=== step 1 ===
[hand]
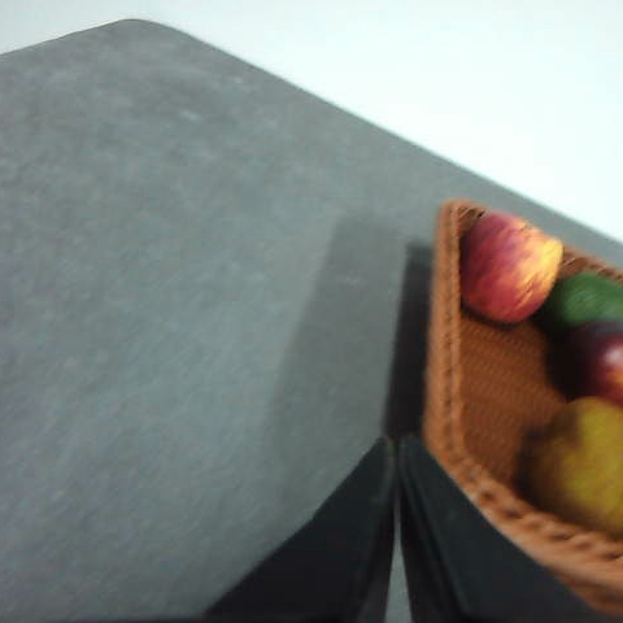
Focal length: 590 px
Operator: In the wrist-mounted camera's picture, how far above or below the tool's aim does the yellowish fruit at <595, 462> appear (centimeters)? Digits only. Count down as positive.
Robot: +9.0
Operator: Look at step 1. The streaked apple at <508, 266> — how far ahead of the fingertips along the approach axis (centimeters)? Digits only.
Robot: 26.6
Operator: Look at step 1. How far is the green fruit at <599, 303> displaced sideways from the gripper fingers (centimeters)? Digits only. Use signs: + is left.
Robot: -13.9
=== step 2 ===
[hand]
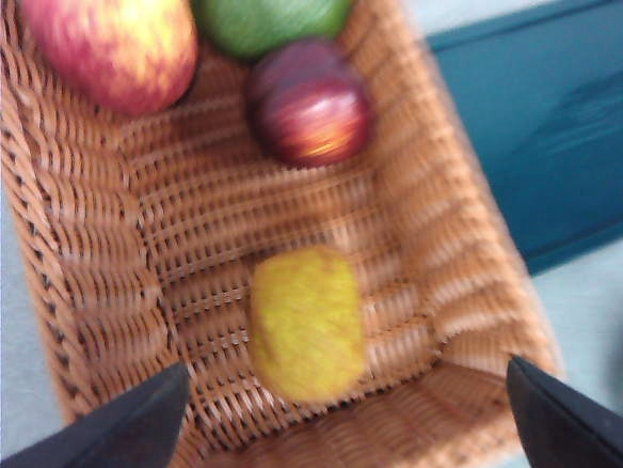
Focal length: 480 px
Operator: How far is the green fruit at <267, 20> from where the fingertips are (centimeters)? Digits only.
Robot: 19.1
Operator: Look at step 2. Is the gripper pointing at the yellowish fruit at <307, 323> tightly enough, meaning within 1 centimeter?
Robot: no
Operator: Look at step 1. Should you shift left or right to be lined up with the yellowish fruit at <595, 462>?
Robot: right
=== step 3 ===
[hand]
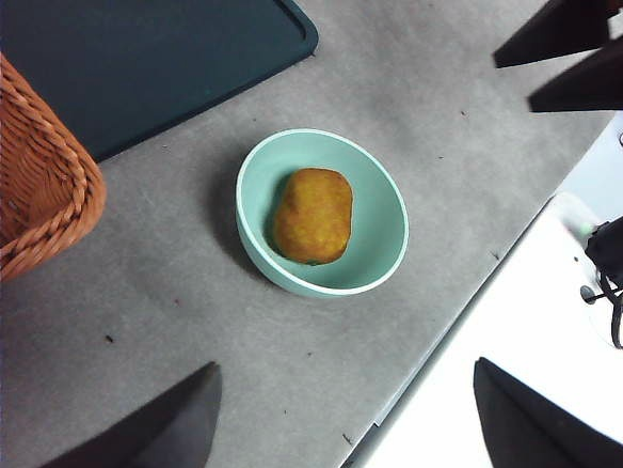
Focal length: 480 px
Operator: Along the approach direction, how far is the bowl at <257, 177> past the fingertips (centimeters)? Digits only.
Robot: 22.4
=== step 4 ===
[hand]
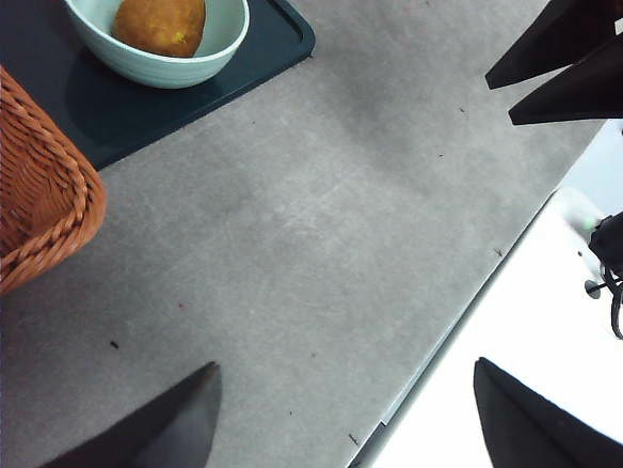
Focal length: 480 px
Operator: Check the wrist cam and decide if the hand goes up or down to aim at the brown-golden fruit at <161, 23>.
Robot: up
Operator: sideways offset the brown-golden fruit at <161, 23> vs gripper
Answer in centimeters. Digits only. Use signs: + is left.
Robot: +12.8
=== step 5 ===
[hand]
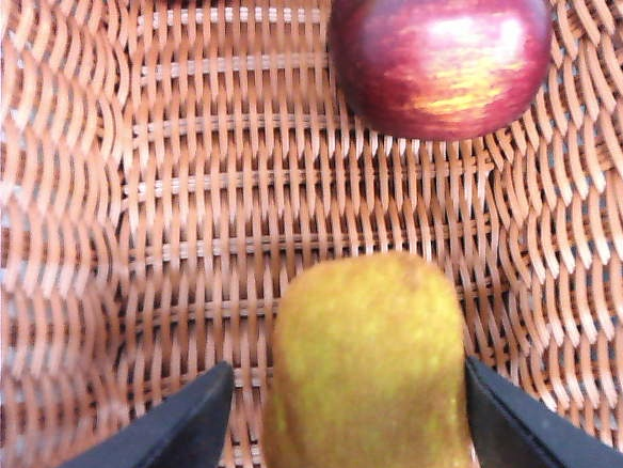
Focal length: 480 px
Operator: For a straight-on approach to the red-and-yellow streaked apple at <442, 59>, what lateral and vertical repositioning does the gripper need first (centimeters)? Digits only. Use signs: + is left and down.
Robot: (-2.4, -7.5)
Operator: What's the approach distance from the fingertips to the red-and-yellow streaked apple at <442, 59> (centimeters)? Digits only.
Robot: 3.5
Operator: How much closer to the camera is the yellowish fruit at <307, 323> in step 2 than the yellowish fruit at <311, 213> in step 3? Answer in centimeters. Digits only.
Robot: 11.6
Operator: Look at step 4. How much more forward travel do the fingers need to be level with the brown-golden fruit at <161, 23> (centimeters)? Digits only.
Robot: 25.8
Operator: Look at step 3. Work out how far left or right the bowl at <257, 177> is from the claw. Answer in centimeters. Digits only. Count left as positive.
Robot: +6.4
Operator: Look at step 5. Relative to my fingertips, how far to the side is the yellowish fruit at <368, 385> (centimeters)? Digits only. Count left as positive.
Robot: -0.3
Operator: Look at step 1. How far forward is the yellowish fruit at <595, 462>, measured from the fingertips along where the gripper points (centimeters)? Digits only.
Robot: 12.6
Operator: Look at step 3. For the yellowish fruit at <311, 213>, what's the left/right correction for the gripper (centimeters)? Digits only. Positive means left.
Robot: +2.6
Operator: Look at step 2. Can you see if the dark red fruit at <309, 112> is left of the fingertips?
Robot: yes
